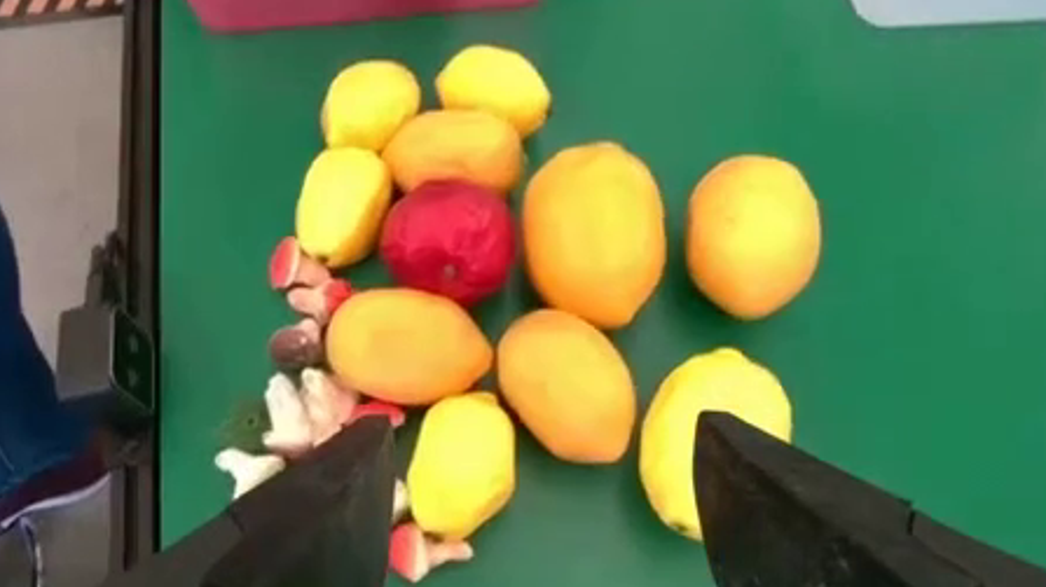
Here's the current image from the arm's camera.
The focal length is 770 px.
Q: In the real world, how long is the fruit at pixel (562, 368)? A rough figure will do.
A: 0.08 m
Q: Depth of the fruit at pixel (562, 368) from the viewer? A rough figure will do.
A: 0.36 m
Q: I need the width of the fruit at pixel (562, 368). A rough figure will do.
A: 0.06 m
